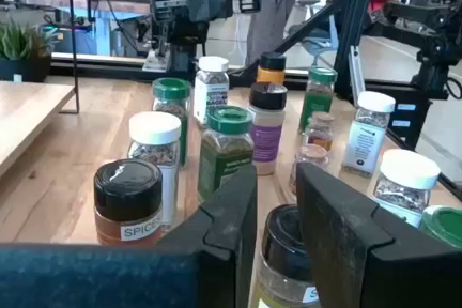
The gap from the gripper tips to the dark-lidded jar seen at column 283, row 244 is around 9 cm.
